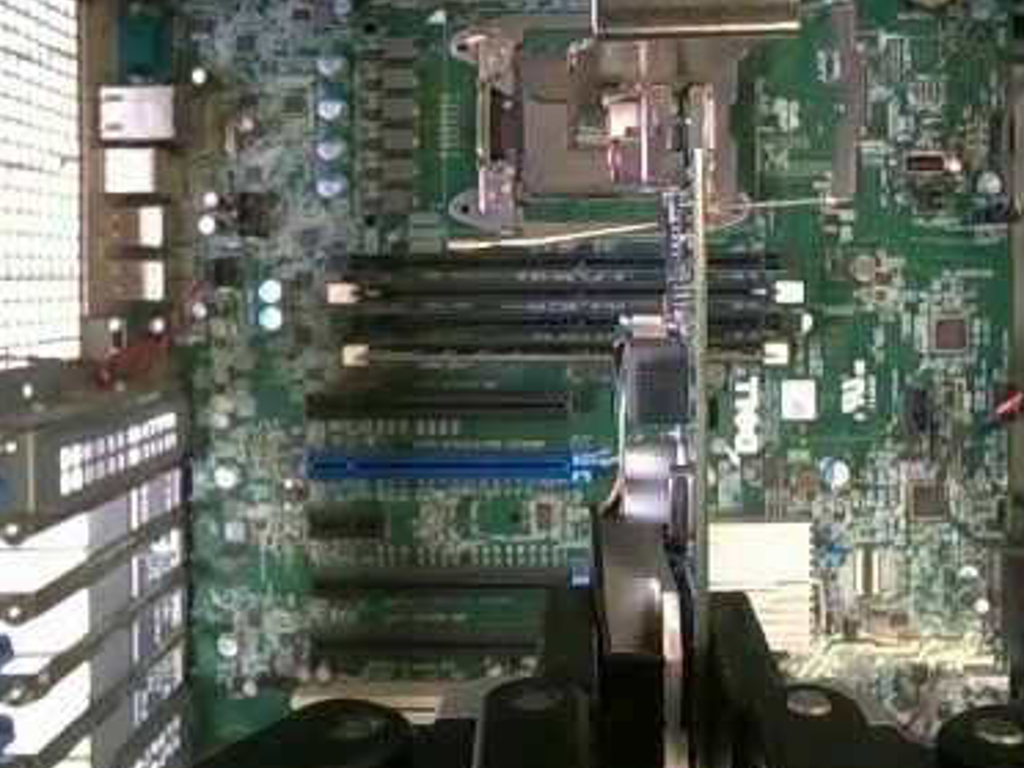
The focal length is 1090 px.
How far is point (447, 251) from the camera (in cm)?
36.8
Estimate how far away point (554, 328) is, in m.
0.369
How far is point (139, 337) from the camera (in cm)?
35.4
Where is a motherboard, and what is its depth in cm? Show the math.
Location: (417, 224)
Edge pixels: (177, 305), (1011, 296)
Apparent span = sqrt((1011 - 177)**2 + (305 - 296)**2) = 834 px
Actual span ~ 28.5 cm
Depth = focal length * actual span / apparent span = 1090 * 28.5 / 834 = 37.2 cm
